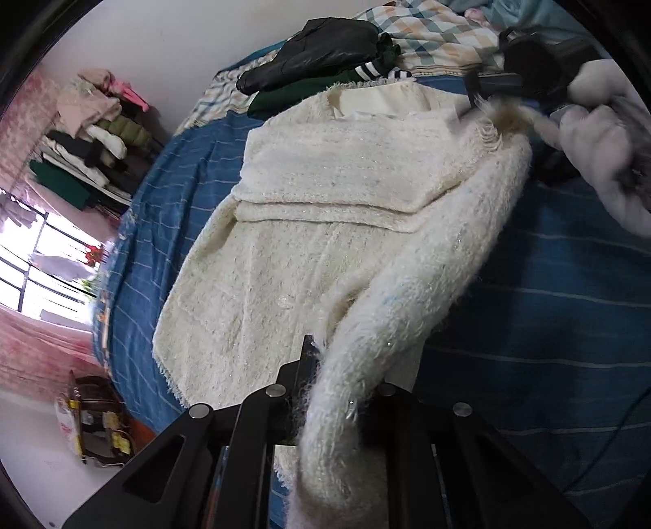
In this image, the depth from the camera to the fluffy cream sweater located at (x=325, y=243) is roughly 23 cm.
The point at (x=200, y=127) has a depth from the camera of 63 cm.
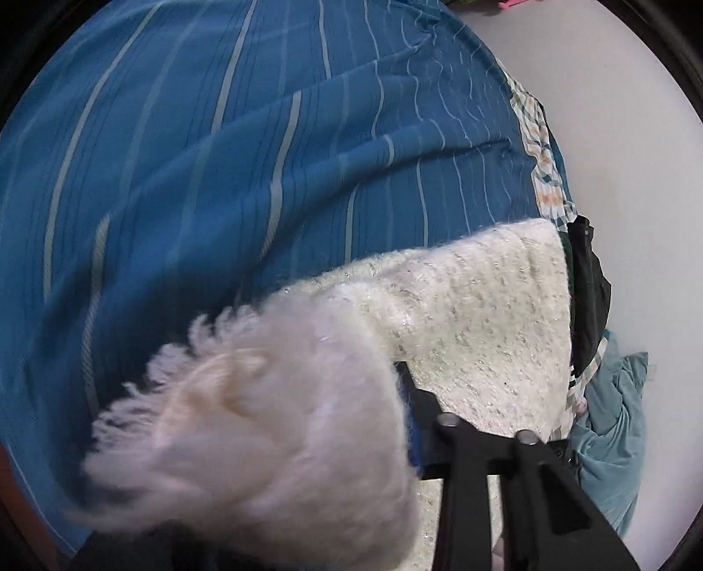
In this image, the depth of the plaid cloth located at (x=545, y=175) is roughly 51 cm.
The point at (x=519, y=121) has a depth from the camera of 42 cm.
